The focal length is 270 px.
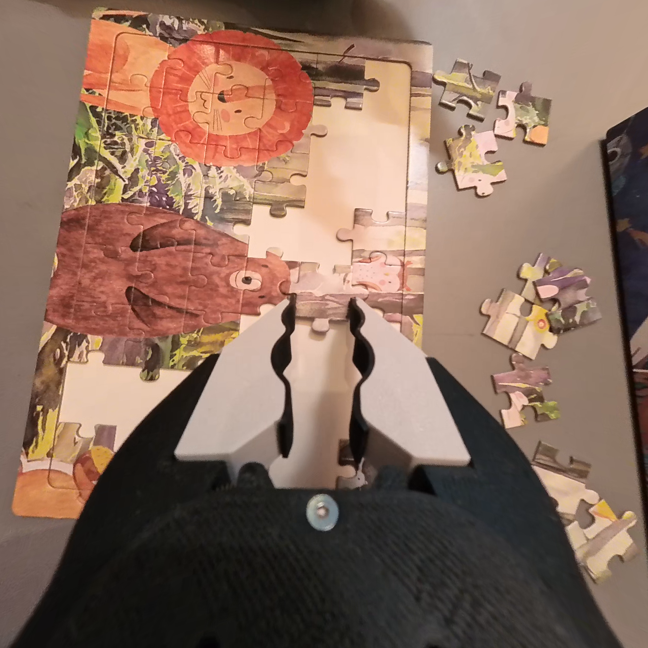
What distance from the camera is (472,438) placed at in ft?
0.22

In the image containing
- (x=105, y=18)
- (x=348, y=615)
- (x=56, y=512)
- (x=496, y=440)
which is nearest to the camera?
(x=348, y=615)

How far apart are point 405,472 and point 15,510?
21.0cm

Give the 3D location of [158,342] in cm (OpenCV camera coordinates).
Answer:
(-9.5, 1.0, 15.5)

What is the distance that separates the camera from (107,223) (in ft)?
0.53

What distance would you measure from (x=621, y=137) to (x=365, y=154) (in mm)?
156

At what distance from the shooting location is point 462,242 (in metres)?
0.17

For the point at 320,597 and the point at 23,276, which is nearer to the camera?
the point at 320,597

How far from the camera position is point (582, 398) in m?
0.16

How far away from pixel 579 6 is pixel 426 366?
0.29 meters

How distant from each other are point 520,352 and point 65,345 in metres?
0.26

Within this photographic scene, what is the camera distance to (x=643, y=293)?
0.16 m

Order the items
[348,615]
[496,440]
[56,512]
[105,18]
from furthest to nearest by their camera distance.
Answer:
[105,18]
[56,512]
[496,440]
[348,615]

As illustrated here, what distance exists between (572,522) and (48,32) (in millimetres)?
430

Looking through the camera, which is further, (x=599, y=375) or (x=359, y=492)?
(x=599, y=375)

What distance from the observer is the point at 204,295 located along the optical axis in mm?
159

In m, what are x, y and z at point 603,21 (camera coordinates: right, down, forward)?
(0.190, -0.206, 0.185)

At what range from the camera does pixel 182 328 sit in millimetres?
157

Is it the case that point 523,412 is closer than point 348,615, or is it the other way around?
point 348,615

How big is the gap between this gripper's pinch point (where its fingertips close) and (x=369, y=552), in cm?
12.0

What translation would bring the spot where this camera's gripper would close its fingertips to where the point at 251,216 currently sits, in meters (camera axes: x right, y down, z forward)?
(-0.044, -0.051, 0.012)

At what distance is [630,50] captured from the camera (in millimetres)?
183

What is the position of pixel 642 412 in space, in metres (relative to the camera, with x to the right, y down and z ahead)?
(0.183, 0.051, 0.156)

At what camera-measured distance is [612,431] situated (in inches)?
6.28

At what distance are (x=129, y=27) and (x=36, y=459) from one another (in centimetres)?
26.4

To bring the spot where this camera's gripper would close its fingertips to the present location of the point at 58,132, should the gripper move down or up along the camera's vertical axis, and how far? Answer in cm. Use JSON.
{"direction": "up", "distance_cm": 10.2}

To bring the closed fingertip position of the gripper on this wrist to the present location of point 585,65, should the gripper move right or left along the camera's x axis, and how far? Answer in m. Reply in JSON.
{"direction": "right", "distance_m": 0.174}
